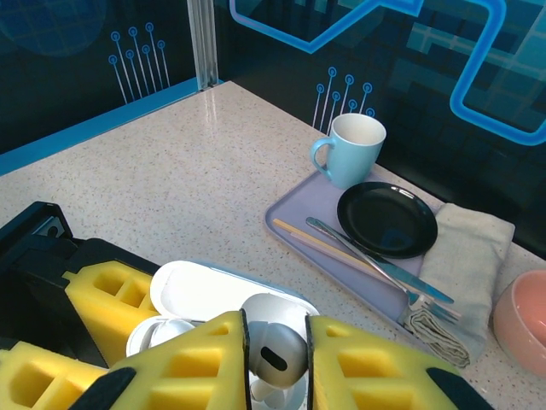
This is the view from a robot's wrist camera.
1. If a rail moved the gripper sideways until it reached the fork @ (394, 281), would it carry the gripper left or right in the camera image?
right
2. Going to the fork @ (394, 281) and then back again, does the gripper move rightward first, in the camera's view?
yes
